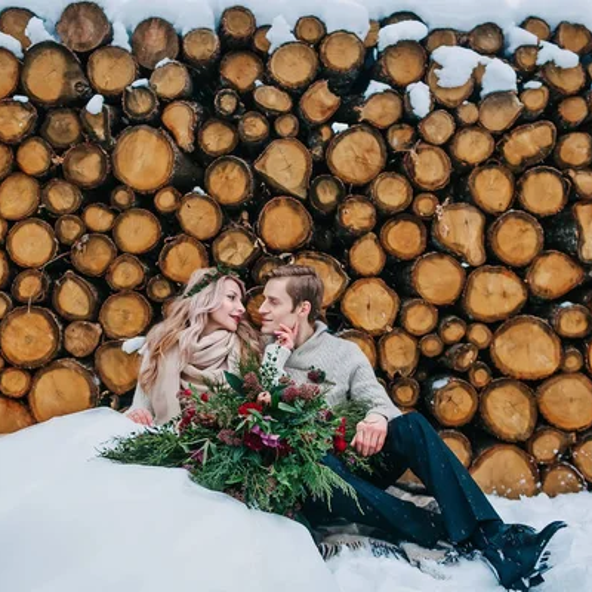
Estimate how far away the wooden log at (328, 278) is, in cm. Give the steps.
Opposite edges: (300, 251), (334, 305)
Real span ≈ 32.1 cm
Apparent span = √((334 − 300)² + (305 − 251)²) = 64 px
Focal length ≈ 590 px
Distance = focal length × real span ÷ apparent span = 590 × 32.1 ÷ 64 = 295.9 cm
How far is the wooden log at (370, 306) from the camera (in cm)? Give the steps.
Opposite edges: (340, 306), (399, 306)
Real span ≈ 29.6 cm
Apparent span = 399 − 340 = 59 px
Distance = focal length × real span ÷ apparent span = 590 × 29.6 ÷ 59 = 296.0 cm
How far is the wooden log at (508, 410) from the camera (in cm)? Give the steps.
Opposite edges: (509, 378), (509, 442)
Real span ≈ 32.6 cm
Apparent span = 442 − 378 = 64 px
Distance = focal length × real span ÷ apparent span = 590 × 32.6 ÷ 64 = 300.5 cm
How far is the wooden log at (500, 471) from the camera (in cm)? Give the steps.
Opposite edges: (469, 471), (537, 471)
Real span ≈ 34.7 cm
Apparent span = 537 − 469 = 68 px
Distance = focal length × real span ÷ apparent span = 590 × 34.7 ÷ 68 = 301.1 cm
